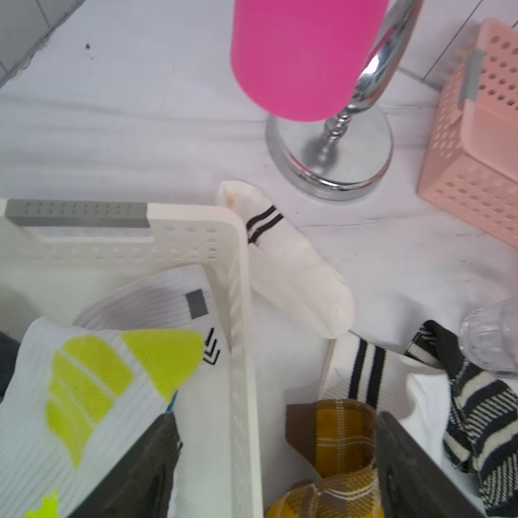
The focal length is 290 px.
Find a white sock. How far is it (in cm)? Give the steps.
Position in the image: (295, 277)
Edges: (216, 197), (345, 331)
Size in the image = sqrt((345 - 216)^2 + (331 - 197)^2) = 186 px
Physical size: about 16.1 cm
Depth = focal length * physical size / size in the image = 290 * 16.1 / 186 = 25.1 cm
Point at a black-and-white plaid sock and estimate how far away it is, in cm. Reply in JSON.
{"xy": [485, 445], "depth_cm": 24.2}
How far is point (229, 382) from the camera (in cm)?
23.5
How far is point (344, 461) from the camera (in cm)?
21.8
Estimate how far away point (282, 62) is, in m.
0.148
